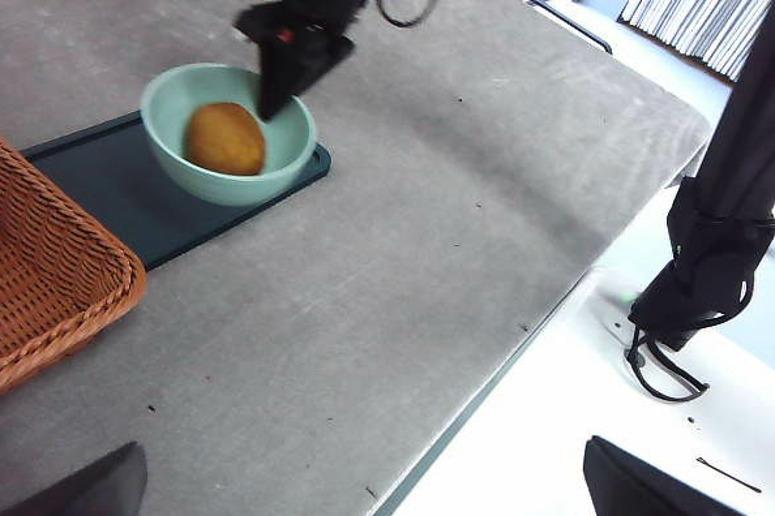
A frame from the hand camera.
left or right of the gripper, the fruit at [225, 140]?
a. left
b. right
a

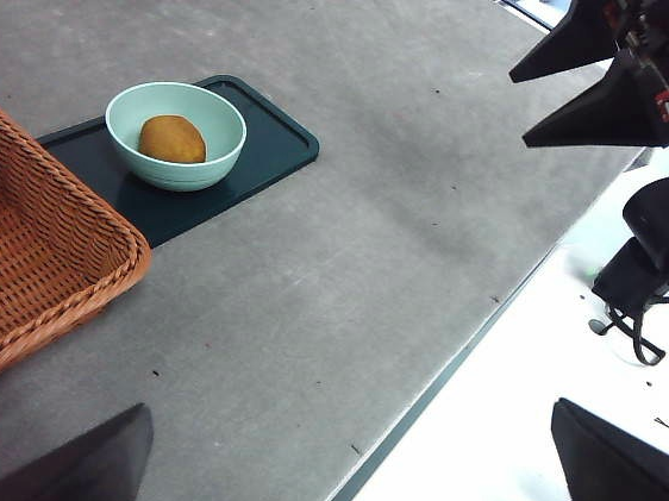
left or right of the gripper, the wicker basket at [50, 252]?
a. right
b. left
b

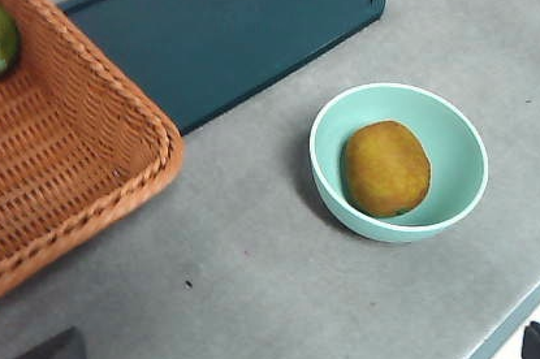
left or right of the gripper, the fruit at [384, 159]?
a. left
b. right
b

